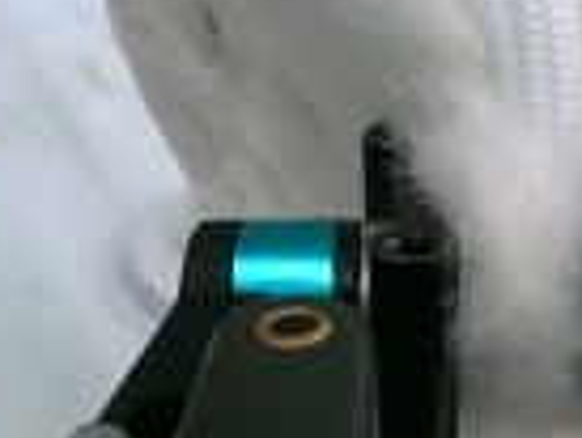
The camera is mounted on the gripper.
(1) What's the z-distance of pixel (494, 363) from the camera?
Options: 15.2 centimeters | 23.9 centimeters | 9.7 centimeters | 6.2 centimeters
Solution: 9.7 centimeters
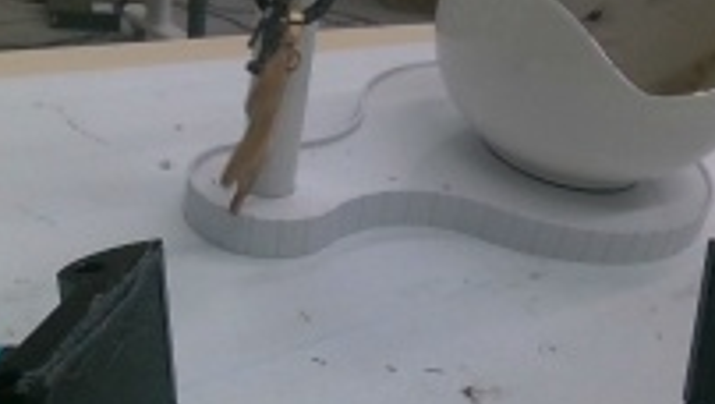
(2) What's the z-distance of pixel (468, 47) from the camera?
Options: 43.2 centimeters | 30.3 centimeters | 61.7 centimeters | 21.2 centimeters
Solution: 30.3 centimeters
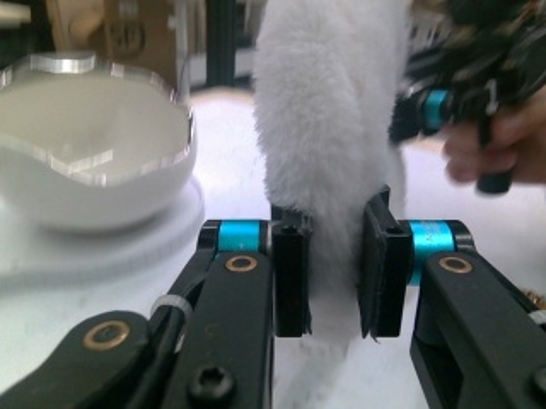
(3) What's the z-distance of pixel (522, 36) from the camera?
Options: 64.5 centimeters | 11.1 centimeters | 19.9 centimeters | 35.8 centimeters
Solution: 19.9 centimeters
